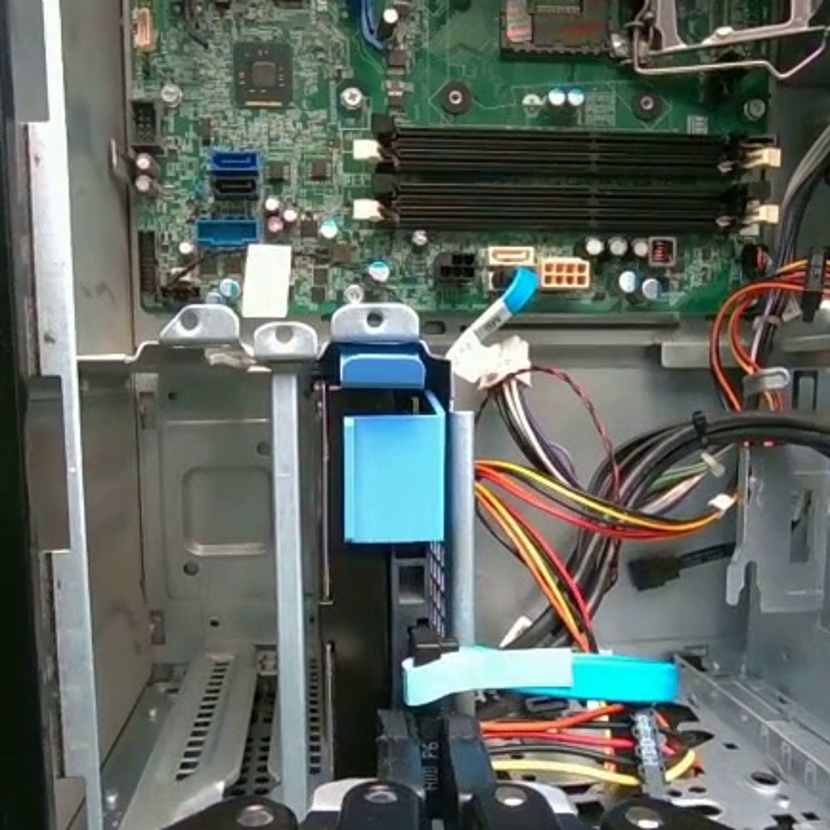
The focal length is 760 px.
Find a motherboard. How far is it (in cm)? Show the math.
Position in the image: (423, 140)
Opposite edges: (132, 151), (769, 151)
Apparent size = 769 - 132 = 637 px
Physical size ≈ 23.1 cm
Distance = focal length · physical size / apparent size = 760 · 23.1 / 637 = 27.6 cm
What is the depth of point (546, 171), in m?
0.281
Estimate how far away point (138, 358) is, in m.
0.148
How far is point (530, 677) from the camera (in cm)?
15.1
